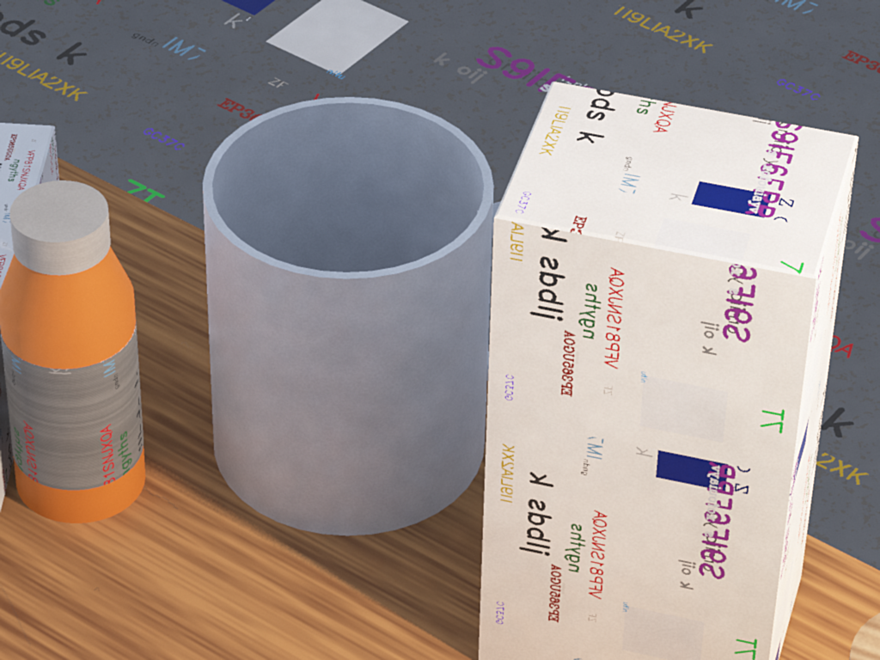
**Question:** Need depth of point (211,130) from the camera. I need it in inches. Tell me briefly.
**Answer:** From the lens, point (211,130) is about 89.4 inches away.

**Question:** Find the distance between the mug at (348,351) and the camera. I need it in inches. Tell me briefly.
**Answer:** The camera depth at the mug at (348,351) is 38.0 inches.

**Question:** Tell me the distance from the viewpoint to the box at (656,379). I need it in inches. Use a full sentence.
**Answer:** The photo places the box at (656,379) at a depth of 34.7 inches.

